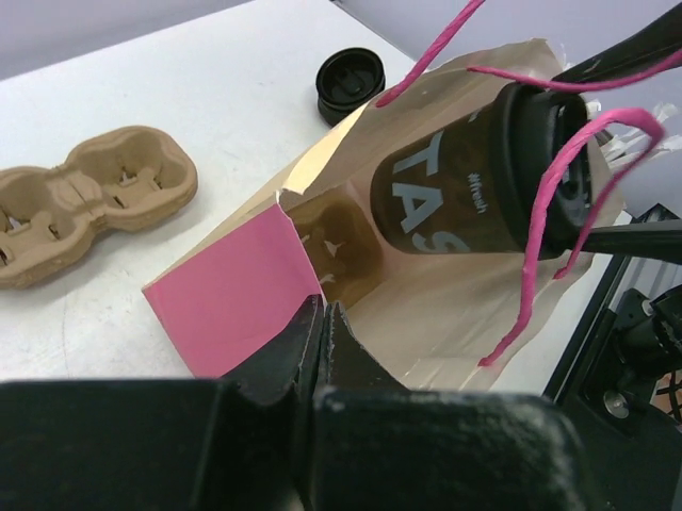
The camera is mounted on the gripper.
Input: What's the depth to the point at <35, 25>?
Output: 19.6 in
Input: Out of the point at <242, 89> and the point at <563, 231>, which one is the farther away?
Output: the point at <242, 89>
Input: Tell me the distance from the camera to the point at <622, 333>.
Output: 19.8 in
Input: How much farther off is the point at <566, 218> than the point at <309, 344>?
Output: 3.5 in
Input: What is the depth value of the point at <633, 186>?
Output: 26.3 in
